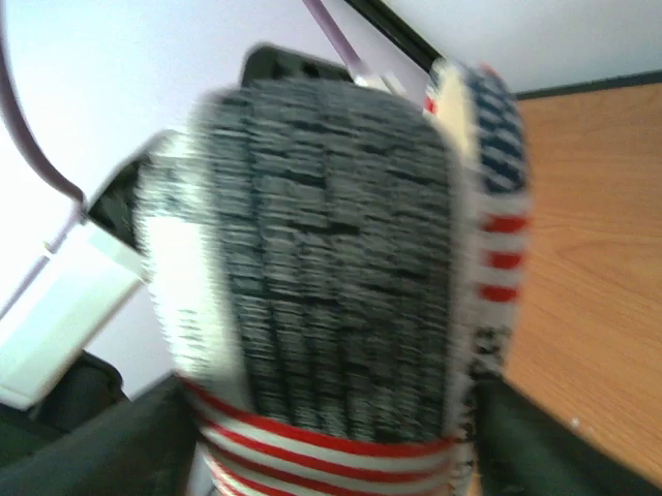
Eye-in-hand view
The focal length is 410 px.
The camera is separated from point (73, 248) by 255 mm.
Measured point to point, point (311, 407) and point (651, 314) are 359 mm apart.
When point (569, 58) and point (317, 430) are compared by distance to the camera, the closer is point (317, 430).
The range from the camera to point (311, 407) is 72 mm.
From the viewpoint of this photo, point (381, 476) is 78 mm away.
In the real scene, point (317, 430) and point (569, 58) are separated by 622 mm, point to point.
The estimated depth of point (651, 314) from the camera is 319 mm.
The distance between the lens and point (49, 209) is 605 mm.
